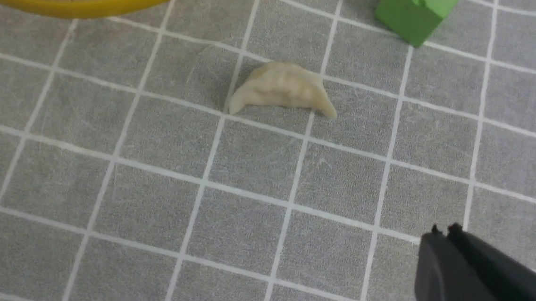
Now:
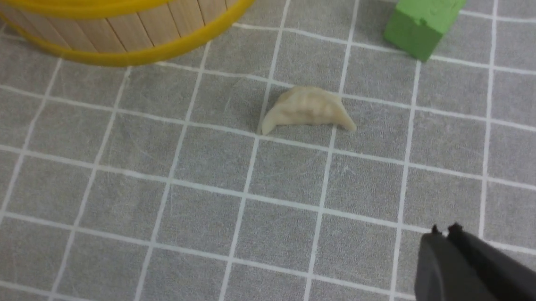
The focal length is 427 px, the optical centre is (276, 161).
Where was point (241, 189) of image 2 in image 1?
[200, 175]
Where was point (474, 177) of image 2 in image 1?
[460, 180]
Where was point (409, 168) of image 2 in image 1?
[391, 166]
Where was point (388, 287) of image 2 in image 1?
[357, 297]
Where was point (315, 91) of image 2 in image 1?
[294, 69]
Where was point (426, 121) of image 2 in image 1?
[413, 114]
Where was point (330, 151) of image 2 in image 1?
[306, 140]
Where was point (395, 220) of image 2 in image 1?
[371, 223]
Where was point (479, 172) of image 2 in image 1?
[466, 176]
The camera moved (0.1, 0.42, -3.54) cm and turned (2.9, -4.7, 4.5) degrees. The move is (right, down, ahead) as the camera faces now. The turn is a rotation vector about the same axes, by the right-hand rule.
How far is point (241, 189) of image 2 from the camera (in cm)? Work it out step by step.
Match in image 1: (200, 175)
Lens distortion: small
With the camera's turn undone = (200, 175) rotated by (-2.9, 4.7, -4.5) degrees = (238, 201)
Disparity in y = 201 - 189 = 12 px
Pixels from centre = 201 - 161 = 40 px
Depth = (focal length * move down - pixels from centre * move ahead) / disparity = (427 * 0.42 - 40 * (-3.54)) / 12 = (179.34 - (-141.6)) / 12 = 320.94 / 12 = 26.7 cm
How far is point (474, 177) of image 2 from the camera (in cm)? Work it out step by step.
Match in image 1: (460, 180)
Lens distortion: small
With the camera's turn undone = (460, 180) rotated by (-2.9, 4.7, -4.5) degrees = (506, 186)
Disparity in x = 506 - 474 = 32 px
Pixels from centre = 506 - 276 = 230 px
Depth = (focal length * move right - pixels from centre * move ahead) / disparity = (427 * 0.1 - 230 * (-3.54)) / 32 = (42.7 - (-814.2)) / 32 = 856.9 / 32 = 26.8 cm
